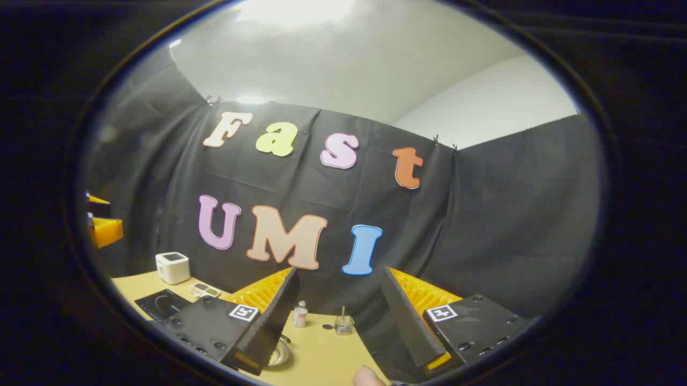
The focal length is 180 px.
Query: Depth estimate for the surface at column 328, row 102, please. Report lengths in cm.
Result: 230.5 centimeters
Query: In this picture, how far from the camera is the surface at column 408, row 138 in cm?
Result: 107.7 centimeters
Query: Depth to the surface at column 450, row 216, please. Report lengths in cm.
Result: 90.3 centimeters
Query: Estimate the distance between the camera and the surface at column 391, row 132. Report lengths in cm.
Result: 106.2 centimeters
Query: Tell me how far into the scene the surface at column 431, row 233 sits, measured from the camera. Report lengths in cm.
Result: 91.8 centimeters
